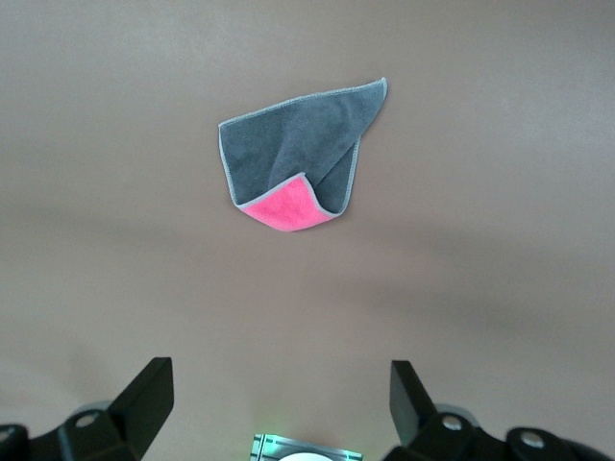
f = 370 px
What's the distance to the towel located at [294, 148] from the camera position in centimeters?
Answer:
~49.5 cm.
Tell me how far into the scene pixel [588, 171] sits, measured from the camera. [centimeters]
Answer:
~49.7 cm.
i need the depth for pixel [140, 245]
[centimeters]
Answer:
~55.8 cm.
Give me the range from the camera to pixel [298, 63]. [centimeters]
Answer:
~47.6 cm.
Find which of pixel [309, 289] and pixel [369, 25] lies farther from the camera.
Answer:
Pixel [309, 289].
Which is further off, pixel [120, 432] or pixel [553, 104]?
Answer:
Pixel [553, 104].
